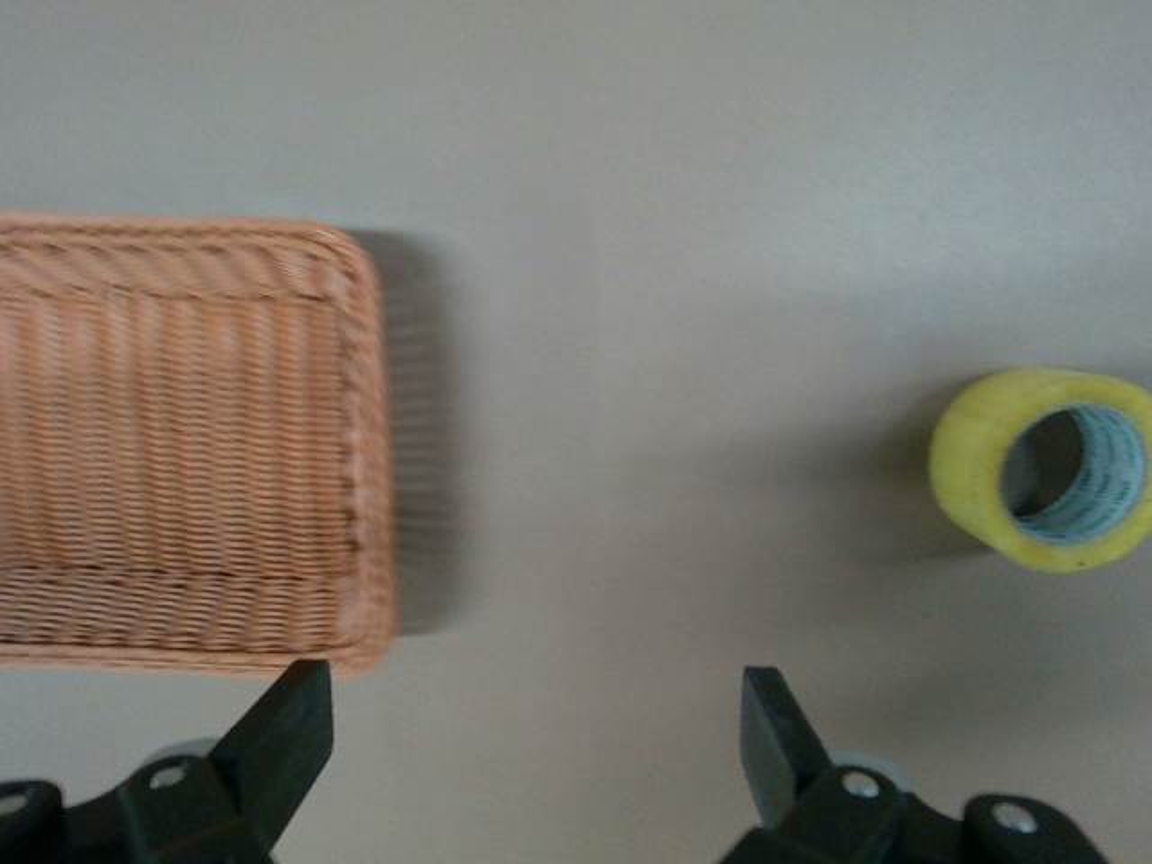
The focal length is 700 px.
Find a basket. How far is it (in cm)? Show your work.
Pixel: (182, 432)
Opposite edges: (197, 668), (198, 220)
Apparent size = √((198 − 197)² + (668 − 220)²) = 448 px
True size ≈ 24.5 cm
Distance = focal length × true size / apparent size = 700 × 24.5 / 448 = 38.3 cm
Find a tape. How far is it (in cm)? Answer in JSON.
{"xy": [1044, 468], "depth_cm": 41.6}
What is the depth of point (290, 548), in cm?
43.3
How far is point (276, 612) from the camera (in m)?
0.418
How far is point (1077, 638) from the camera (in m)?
0.439
